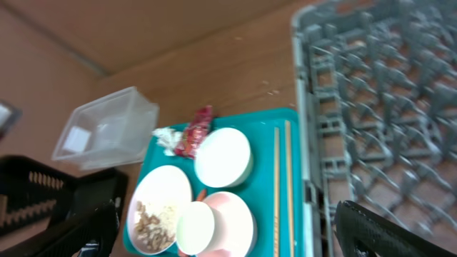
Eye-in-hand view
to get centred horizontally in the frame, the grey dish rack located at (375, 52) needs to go left.
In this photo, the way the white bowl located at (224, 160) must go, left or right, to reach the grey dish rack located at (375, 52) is right.
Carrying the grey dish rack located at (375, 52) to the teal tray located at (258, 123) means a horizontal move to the left in the frame.
